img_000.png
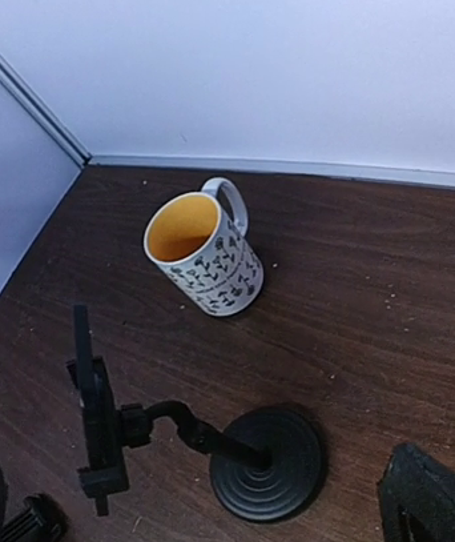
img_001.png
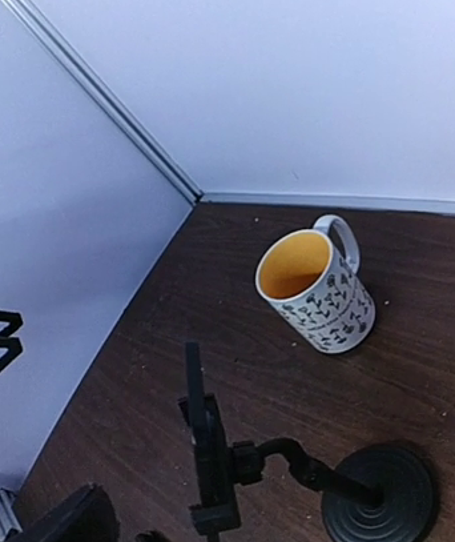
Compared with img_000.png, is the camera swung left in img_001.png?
yes
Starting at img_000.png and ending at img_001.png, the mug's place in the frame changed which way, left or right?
right
